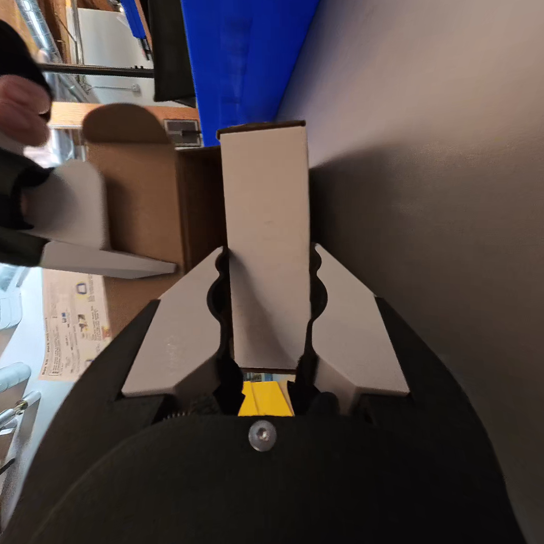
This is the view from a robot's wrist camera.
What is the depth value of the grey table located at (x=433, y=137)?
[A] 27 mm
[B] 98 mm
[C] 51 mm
B
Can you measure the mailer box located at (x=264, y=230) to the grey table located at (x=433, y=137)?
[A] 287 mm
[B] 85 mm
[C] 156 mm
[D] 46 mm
B
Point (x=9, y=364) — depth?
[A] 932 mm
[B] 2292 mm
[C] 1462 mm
B
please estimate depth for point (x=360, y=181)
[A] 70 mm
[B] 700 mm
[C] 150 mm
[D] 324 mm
C
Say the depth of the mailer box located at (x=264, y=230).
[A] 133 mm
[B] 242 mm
A
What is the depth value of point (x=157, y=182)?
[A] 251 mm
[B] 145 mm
B
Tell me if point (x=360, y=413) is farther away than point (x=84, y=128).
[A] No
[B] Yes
A
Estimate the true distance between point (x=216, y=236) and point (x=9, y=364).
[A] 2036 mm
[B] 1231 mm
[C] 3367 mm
C
